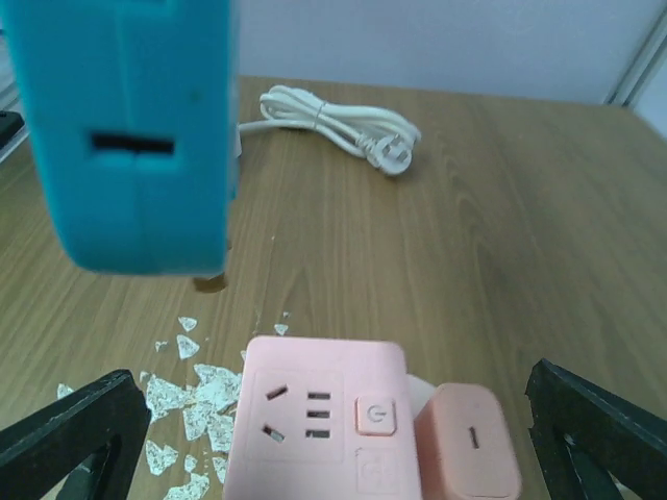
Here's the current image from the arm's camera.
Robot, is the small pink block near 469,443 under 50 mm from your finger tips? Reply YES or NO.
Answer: NO
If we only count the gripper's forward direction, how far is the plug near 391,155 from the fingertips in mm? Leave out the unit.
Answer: 291
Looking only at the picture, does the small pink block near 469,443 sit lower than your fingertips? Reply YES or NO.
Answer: YES
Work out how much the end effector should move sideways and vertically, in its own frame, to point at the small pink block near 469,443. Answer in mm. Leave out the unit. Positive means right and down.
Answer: [49, 57]
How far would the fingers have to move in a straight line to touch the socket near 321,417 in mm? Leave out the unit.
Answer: 44
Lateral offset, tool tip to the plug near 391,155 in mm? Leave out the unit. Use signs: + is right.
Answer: 49
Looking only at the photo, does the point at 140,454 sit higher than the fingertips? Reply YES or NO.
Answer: NO
